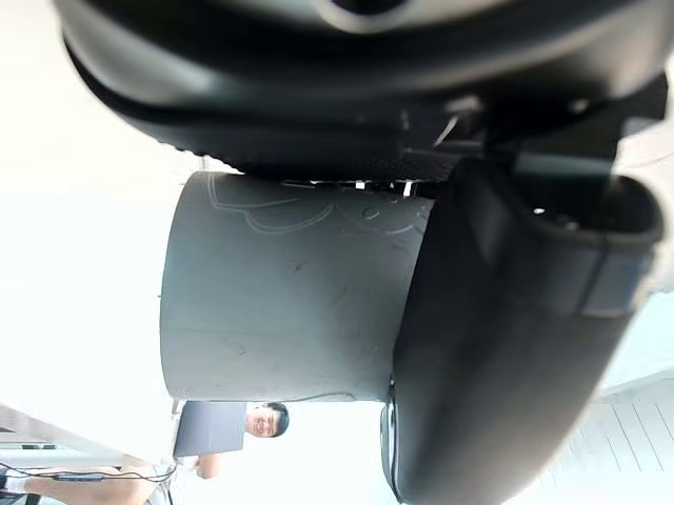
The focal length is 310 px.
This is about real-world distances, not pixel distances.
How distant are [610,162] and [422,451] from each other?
0.203ft

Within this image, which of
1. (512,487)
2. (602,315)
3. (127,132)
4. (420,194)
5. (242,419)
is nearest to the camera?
(602,315)

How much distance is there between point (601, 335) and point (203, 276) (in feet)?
0.242

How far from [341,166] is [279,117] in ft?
0.069

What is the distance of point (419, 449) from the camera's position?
0.067 meters

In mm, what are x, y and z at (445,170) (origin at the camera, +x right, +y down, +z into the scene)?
(20, -21, 66)

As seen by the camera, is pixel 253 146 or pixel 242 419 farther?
pixel 242 419

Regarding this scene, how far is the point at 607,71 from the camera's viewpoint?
4.0 centimetres

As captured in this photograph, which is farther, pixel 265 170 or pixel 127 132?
pixel 127 132

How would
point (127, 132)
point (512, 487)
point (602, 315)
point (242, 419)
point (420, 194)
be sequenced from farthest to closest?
point (242, 419) > point (127, 132) > point (420, 194) > point (512, 487) > point (602, 315)

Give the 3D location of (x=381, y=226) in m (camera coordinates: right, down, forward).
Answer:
(0.007, -0.011, 0.077)

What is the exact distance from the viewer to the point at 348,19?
0.039 metres

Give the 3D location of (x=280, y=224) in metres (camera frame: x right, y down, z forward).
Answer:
(-0.017, -0.011, 0.075)

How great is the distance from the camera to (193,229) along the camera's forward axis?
0.239ft

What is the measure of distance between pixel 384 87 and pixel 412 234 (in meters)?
0.039

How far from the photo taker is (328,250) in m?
0.074

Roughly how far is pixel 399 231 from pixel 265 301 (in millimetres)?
36

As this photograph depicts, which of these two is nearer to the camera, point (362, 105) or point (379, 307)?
point (362, 105)

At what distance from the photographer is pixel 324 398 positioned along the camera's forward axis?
7.9 cm

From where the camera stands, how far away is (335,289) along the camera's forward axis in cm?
7.2

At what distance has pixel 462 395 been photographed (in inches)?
2.14

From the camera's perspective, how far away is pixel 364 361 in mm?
74

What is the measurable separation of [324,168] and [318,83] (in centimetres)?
2.7
